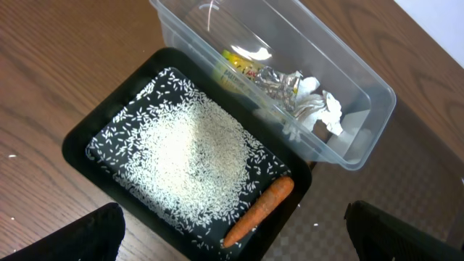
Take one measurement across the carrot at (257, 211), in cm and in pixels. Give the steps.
Real span ≈ 12.8 cm
Opposite edges: (223, 246), (291, 178)
Apparent span = sqrt((291 - 223)^2 + (246 - 178)^2) = 96 px
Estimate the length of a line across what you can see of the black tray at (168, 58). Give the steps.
Real span ≈ 27.6 cm
Opposite edges: (110, 95), (275, 236)
Apparent span = sqrt((275 - 110)^2 + (236 - 95)^2) = 217 px
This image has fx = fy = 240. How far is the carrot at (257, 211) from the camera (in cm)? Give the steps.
Depth = focal length * real span / apparent span = 240 * 12.8 / 96 = 32.0 cm
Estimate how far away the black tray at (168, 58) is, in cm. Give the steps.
Depth = focal length * real span / apparent span = 240 * 27.6 / 217 = 30.5 cm
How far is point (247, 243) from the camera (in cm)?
32.4
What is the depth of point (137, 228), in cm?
29.5
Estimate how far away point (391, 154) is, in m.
0.413
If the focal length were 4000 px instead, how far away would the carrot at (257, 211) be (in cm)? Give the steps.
Depth = focal length * real span / apparent span = 4000 * 12.8 / 96 = 533.3 cm
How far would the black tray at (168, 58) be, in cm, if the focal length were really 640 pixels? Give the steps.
Depth = focal length * real span / apparent span = 640 * 27.6 / 217 = 81.4 cm
